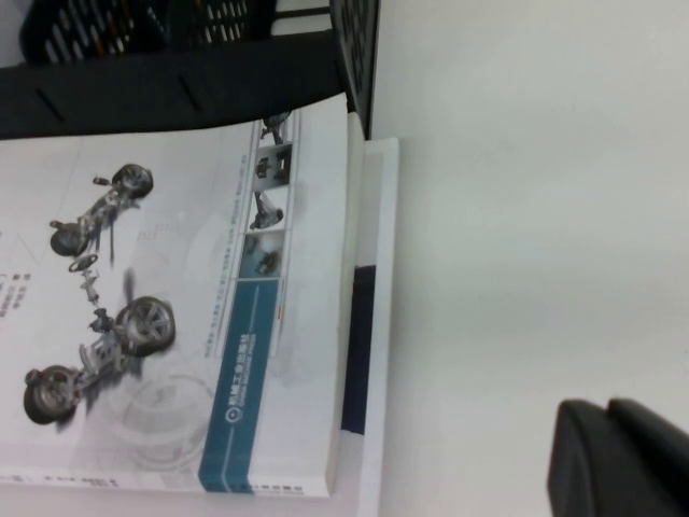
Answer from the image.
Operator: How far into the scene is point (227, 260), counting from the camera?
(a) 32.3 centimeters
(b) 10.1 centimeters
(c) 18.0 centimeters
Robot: a
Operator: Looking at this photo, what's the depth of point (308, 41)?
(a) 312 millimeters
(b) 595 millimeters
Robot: a
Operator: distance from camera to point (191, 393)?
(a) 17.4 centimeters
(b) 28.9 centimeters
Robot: b
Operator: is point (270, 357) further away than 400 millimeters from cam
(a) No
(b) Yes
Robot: a
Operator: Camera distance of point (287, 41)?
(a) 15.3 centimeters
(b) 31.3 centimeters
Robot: b
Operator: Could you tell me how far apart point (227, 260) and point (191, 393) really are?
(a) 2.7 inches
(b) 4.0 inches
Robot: a
